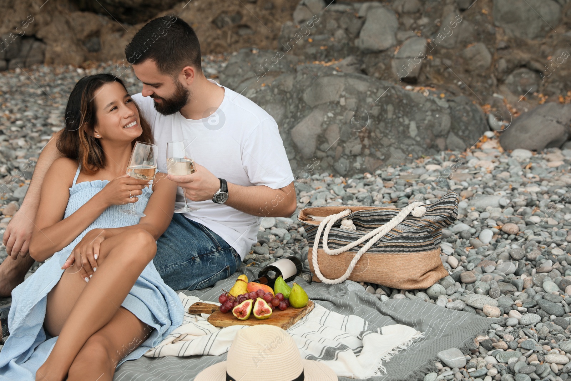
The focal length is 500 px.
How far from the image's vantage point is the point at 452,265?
3738mm

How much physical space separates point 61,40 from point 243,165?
10410 millimetres

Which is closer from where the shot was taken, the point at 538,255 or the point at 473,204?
the point at 538,255

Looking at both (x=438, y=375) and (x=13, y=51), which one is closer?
(x=438, y=375)

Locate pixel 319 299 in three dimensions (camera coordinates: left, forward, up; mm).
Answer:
(-233, 3346, -738)

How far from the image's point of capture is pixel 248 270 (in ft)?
12.4

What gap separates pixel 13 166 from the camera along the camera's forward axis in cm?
654

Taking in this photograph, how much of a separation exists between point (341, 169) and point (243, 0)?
673 centimetres

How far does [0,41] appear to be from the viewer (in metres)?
11.3

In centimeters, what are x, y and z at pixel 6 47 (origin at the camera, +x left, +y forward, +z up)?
(637, 1133, 327)

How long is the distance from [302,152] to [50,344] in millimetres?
4488

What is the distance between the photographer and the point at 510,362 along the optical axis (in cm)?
258

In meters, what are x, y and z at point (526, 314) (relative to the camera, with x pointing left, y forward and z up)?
(-1.45, 2.98, -0.75)

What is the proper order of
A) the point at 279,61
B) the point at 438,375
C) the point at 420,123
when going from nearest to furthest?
the point at 438,375, the point at 420,123, the point at 279,61

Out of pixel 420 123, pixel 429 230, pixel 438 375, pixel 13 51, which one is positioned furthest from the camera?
pixel 13 51

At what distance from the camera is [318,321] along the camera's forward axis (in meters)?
3.01

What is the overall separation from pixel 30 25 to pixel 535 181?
36.7ft

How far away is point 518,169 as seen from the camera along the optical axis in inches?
236

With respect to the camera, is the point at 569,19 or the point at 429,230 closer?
the point at 429,230

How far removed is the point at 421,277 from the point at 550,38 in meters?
6.61

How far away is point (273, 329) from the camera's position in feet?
6.68

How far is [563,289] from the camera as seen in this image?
3295 mm

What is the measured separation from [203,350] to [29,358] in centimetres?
91
